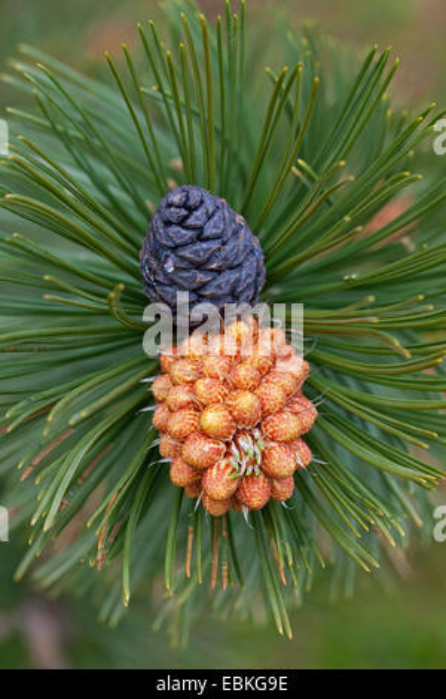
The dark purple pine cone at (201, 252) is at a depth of 25 centimeters.
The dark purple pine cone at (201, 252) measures 3 centimeters across.
